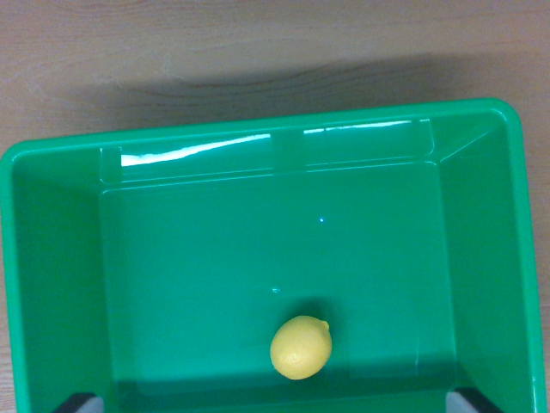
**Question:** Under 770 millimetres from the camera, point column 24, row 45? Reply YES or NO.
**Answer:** YES

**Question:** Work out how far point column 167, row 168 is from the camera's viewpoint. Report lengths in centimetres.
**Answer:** 49.0

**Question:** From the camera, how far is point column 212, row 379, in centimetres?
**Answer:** 53.4

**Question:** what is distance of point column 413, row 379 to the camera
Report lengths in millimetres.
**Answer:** 525

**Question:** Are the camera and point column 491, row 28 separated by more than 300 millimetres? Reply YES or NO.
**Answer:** YES

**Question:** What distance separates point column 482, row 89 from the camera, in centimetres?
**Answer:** 52.7

